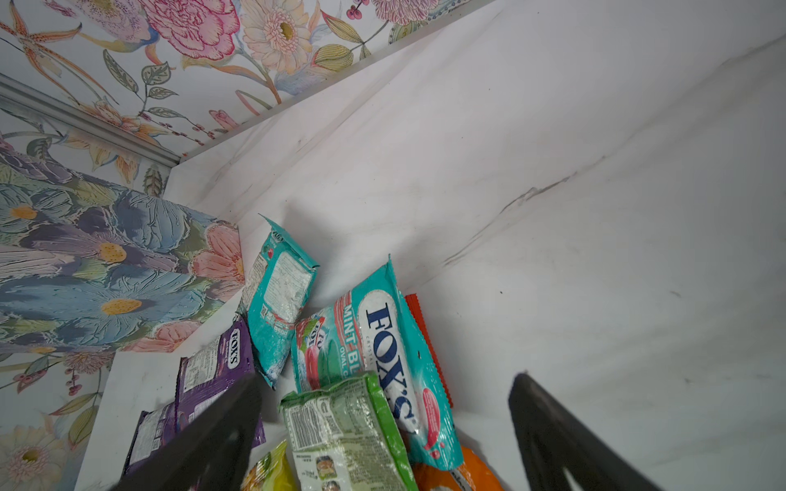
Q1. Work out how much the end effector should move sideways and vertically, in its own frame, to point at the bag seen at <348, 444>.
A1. left: 0.9 inches and down: 5.4 inches

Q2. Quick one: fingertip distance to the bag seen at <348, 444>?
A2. 5.9 inches

